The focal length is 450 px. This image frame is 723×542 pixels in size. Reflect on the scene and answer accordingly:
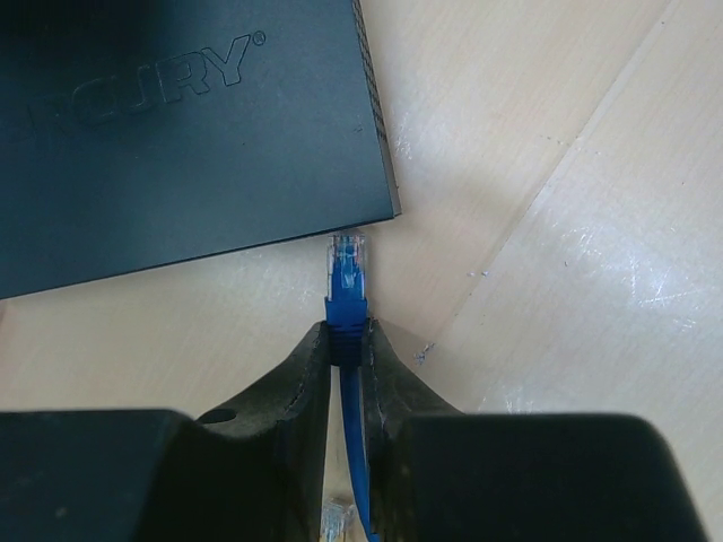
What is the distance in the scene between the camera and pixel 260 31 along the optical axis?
11.5 cm

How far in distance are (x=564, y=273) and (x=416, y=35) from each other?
0.09m

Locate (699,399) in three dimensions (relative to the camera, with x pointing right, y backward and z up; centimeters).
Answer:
(10.5, -13.8, -3.9)

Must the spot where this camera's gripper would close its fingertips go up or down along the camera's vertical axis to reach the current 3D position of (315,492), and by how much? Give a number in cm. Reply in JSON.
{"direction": "down", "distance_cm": 2.8}

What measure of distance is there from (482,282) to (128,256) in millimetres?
109

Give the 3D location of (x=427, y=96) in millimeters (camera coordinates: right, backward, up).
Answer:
(19, -135, 54)

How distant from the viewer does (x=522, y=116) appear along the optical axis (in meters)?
0.13

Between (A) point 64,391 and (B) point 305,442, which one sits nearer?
(B) point 305,442

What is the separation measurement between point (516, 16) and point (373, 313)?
0.325 ft

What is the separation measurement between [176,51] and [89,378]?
5.03 inches

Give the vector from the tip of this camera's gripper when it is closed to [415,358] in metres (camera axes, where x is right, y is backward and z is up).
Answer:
(0.022, -0.001, -0.009)

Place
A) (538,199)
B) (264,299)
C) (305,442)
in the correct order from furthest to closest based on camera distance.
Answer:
1. (264,299)
2. (538,199)
3. (305,442)

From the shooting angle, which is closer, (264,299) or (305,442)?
(305,442)

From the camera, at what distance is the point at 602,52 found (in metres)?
0.13

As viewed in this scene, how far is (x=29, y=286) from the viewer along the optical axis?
13.9 cm

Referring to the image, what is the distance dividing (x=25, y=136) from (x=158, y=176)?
1.68 inches

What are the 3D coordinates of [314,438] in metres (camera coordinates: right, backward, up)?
(-0.010, -0.093, -0.034)

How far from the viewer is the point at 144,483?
1.22 inches

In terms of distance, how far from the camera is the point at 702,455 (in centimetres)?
14.1

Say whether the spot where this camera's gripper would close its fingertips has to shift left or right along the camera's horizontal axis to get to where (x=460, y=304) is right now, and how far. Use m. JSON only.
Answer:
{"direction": "right", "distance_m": 0.036}

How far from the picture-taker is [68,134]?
12.7cm

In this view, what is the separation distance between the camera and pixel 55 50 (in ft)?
0.40

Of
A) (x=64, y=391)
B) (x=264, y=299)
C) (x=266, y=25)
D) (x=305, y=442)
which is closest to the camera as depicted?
(x=305, y=442)

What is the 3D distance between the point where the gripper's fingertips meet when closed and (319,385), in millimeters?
48

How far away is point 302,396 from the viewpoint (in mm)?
85

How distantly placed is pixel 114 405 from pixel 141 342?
0.03m

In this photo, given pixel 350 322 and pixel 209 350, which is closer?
pixel 350 322
